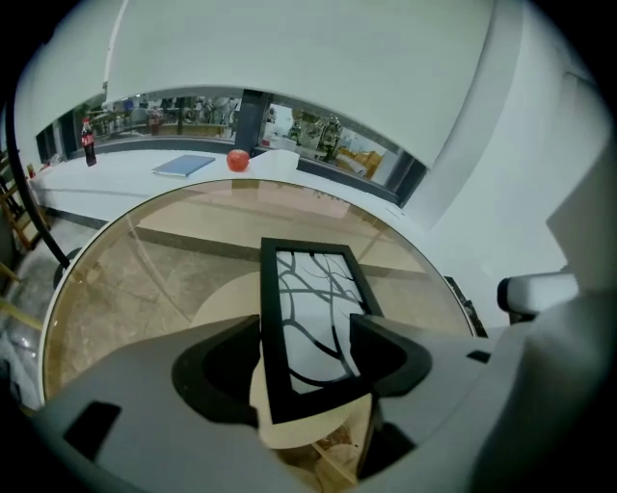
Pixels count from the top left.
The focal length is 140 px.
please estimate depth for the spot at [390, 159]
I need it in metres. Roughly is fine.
0.86 metres

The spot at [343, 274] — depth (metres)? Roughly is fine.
0.14 metres

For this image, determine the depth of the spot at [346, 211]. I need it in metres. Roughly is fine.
0.36 metres

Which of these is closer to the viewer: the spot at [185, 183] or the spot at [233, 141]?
the spot at [185, 183]

